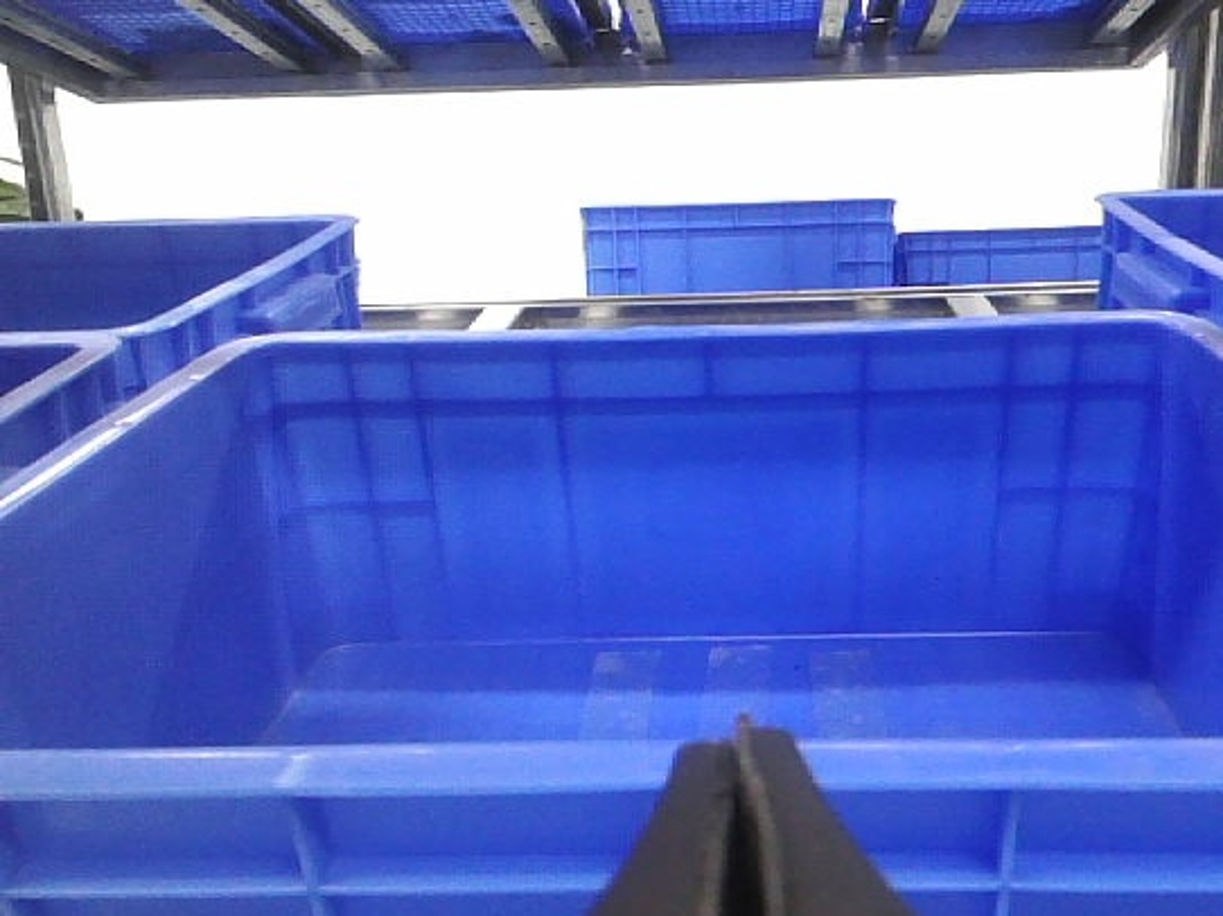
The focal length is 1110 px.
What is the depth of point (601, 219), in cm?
155.0
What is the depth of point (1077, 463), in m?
0.516
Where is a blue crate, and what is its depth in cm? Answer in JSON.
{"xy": [829, 242], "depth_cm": 153.7}
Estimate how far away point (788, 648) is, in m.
0.549
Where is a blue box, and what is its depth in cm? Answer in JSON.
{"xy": [1061, 253], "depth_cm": 187.1}
